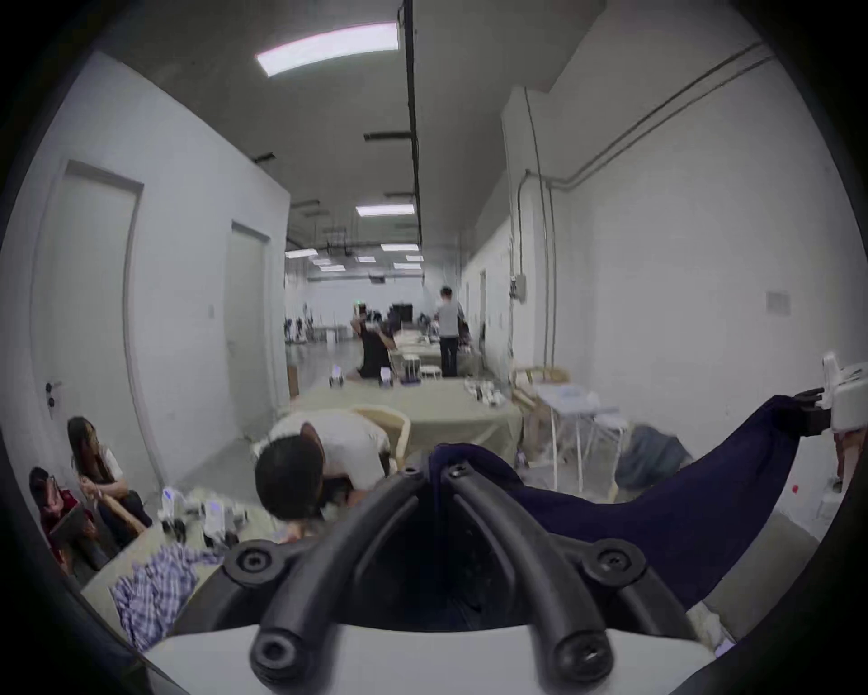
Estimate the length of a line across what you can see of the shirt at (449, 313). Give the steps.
Real size ≈ 67.1 cm
Edges: (448, 301), (453, 336)
Apparent size = √((453 - 448)² + (336 - 301)²) = 35 px
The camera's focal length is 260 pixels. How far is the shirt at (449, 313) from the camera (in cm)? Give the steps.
Distance from the camera = focal length × real size / apparent size = 260 × 67.1 / 35 = 498.5 cm
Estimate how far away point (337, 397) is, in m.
2.33
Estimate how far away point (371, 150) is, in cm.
463.2
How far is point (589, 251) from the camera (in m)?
2.85
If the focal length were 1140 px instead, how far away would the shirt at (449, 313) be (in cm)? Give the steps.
Distance from the camera = focal length × real size / apparent size = 1140 × 67.1 / 35 = 2185.5 cm
